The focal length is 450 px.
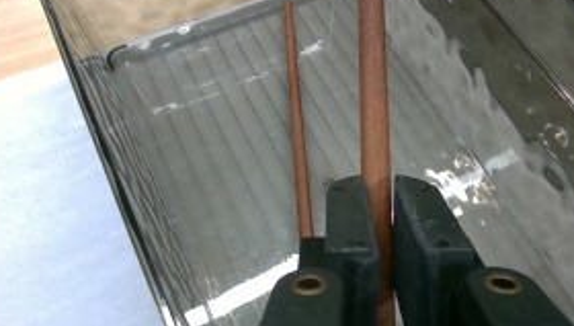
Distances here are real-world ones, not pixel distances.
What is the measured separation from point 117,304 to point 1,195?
0.08 m

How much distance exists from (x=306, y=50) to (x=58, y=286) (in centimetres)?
17.1

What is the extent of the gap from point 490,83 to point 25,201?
223mm

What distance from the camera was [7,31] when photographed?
0.954 feet

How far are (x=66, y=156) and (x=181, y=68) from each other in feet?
0.24

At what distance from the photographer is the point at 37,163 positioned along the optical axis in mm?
234

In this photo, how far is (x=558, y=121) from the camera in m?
0.16

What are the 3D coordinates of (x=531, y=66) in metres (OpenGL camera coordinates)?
(0.095, 0.037, -0.163)

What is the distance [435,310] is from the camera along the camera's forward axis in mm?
70

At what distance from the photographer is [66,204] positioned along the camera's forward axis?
0.733ft

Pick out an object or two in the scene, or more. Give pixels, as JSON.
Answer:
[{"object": "chopstick", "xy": [372, 68]}]

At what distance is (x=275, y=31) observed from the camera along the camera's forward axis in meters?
0.26

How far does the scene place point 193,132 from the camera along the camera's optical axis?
235 mm

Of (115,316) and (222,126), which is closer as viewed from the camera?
(115,316)

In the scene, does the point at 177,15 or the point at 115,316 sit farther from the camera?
the point at 177,15

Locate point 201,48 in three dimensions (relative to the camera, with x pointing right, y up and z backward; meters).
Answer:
(-0.047, 0.064, -0.260)

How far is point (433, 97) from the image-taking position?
234mm

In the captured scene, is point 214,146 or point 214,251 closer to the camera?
point 214,251
